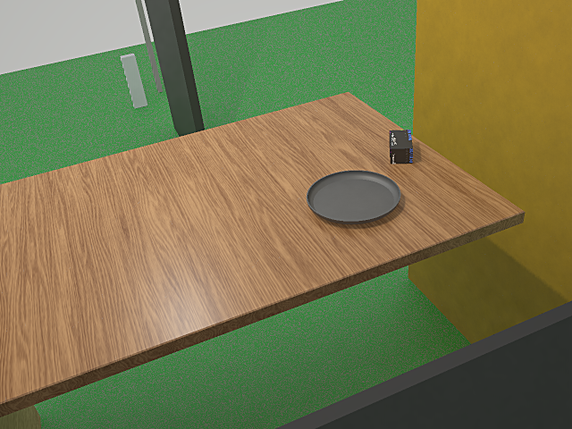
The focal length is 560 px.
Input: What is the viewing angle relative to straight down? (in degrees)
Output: 56
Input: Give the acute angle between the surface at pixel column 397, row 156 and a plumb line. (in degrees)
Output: 0
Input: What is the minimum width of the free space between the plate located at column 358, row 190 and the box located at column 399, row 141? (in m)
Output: 0.077
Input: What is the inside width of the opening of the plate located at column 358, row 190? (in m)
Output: 0.192
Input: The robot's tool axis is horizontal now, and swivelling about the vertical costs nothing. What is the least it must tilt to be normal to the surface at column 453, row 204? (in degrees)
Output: 90
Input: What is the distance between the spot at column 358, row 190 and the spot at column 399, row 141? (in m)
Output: 0.181
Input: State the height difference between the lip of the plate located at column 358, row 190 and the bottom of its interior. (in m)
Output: 0.015
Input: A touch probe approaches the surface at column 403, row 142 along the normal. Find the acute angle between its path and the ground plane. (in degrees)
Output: 90
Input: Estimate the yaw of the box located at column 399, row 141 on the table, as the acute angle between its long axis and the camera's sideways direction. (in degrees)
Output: 83
